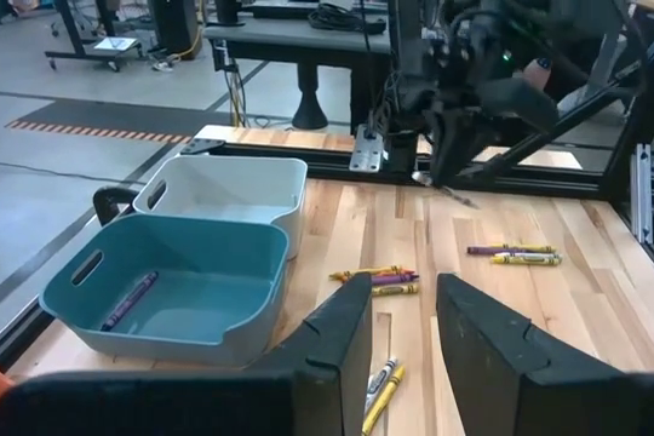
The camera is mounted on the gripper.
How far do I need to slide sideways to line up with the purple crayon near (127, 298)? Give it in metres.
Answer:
Close to 0.280 m left.
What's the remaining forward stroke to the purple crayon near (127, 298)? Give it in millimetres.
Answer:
279 mm from the fingertips.
